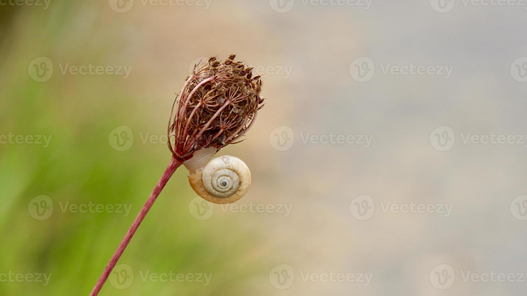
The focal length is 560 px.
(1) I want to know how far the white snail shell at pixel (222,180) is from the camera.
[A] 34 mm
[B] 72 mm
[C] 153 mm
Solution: [C] 153 mm
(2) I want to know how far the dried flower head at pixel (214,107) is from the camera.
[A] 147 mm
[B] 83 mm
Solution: [A] 147 mm
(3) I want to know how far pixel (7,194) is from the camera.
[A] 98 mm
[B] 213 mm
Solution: [B] 213 mm
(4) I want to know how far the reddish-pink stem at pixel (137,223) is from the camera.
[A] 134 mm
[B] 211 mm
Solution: [A] 134 mm
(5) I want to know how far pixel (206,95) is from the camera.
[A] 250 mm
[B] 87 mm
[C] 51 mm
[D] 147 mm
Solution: [D] 147 mm
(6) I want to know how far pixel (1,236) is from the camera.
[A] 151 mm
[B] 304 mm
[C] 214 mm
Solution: [C] 214 mm
